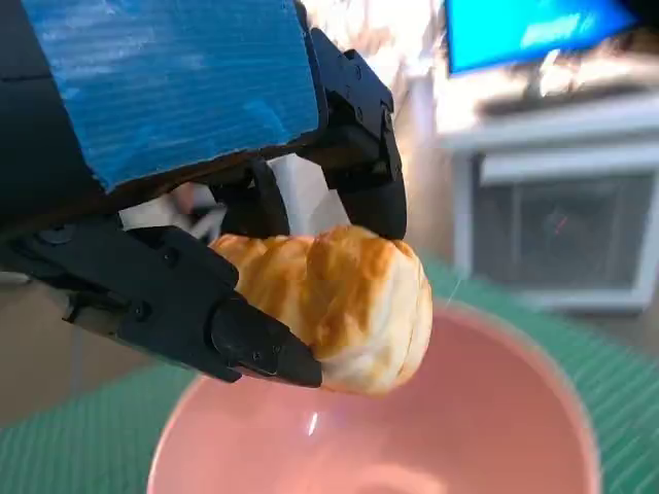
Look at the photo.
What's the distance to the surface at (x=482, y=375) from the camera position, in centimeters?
22.2 centimeters

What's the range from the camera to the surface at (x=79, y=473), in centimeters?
30.4 centimeters

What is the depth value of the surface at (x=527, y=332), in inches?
14.3 inches

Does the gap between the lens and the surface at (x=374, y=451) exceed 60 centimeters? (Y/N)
N

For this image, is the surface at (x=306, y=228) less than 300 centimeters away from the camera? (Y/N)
Y

